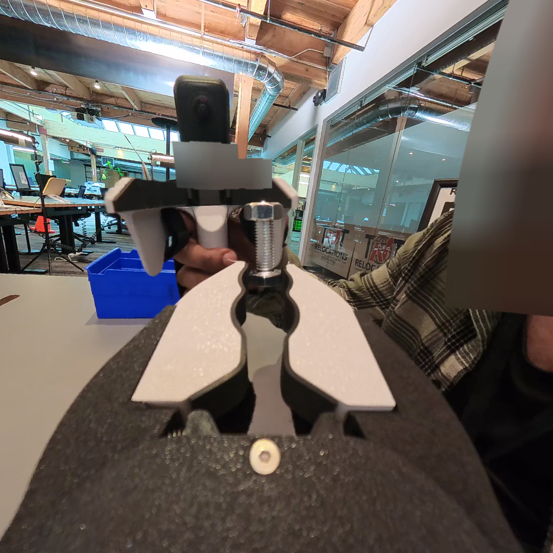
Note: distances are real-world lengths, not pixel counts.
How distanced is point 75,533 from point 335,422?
0.166ft

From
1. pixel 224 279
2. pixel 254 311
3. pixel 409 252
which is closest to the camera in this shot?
pixel 224 279

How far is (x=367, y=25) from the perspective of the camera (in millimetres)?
2867

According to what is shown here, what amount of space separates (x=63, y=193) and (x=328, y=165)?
486.0 cm

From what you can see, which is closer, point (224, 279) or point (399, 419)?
point (399, 419)

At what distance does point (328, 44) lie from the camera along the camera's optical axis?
3.538m

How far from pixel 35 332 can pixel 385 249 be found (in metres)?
2.998

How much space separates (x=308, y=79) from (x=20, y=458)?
4.631 metres

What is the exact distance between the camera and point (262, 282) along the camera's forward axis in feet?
0.412

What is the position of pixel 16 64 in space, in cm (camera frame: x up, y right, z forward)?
(402.1, -496.2, 475.3)

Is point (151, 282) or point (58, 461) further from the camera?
point (151, 282)

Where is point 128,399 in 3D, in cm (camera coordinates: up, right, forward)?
(-3.1, -3.7, 6.0)

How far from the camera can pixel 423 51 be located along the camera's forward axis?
2.189 m

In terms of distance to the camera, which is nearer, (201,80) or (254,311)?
(201,80)

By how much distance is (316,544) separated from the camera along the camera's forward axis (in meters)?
0.038

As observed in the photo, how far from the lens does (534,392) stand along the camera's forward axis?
23.0cm

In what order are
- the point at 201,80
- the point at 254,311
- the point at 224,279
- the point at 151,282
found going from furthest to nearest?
the point at 151,282
the point at 254,311
the point at 201,80
the point at 224,279

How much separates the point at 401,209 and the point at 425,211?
8.286 ft

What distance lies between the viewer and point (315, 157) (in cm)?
405.5

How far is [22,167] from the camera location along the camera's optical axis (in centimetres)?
308.4

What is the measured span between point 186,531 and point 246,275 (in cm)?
9.1

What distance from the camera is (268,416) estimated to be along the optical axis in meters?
0.297

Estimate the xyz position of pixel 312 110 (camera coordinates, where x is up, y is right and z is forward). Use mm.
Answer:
(2749, 597, 4286)
